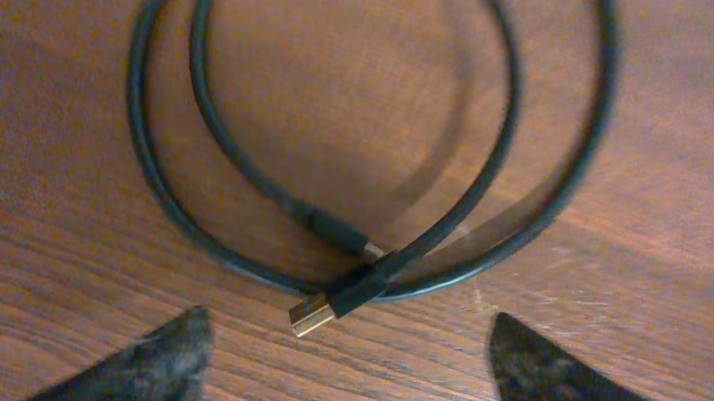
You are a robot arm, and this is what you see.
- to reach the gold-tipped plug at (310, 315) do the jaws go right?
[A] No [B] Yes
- [A] No
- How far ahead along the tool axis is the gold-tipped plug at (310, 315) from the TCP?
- 0.02 m
